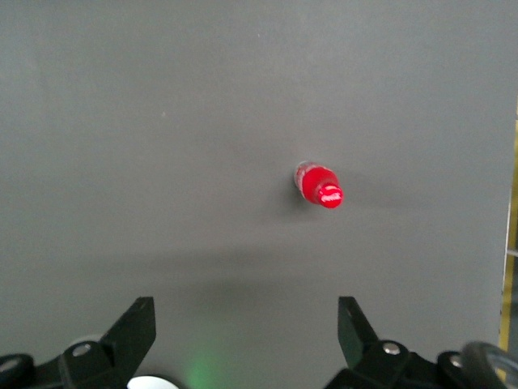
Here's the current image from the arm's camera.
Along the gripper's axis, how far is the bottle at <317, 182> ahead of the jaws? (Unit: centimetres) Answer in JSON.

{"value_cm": 23}

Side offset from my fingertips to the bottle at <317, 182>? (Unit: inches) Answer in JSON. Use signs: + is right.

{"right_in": 3}

